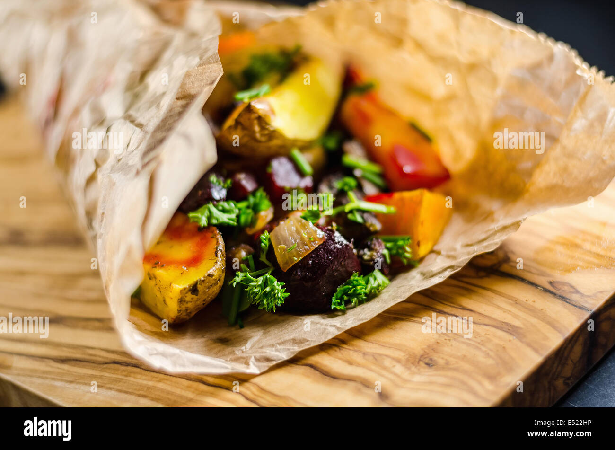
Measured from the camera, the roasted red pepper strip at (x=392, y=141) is 330 millimetres away.
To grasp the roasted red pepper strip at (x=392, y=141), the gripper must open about 21 millimetres.
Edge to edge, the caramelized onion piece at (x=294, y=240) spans 17 millimetres.
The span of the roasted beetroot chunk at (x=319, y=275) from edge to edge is 24 millimetres.
